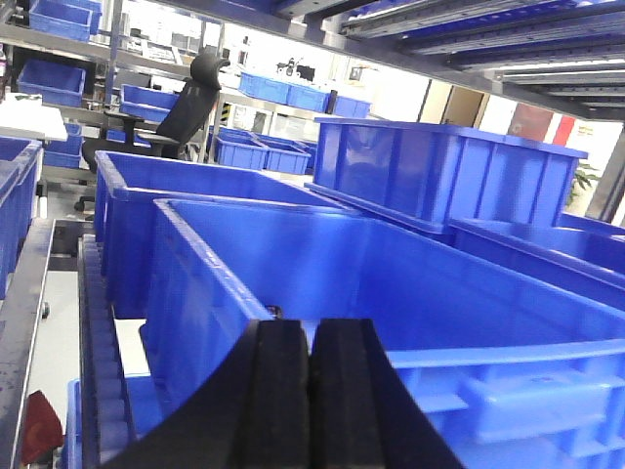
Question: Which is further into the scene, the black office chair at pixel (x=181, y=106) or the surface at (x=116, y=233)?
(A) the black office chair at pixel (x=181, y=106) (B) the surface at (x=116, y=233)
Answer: A

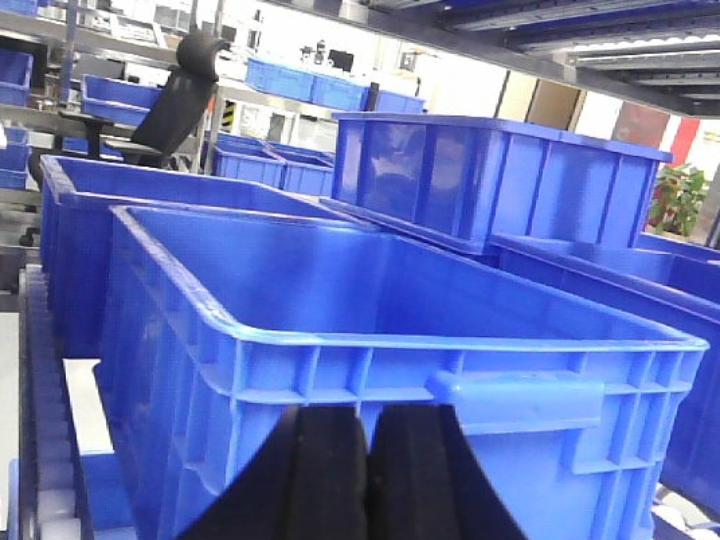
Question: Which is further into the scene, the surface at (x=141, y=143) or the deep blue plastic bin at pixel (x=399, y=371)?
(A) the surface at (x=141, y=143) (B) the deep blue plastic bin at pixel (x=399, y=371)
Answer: A

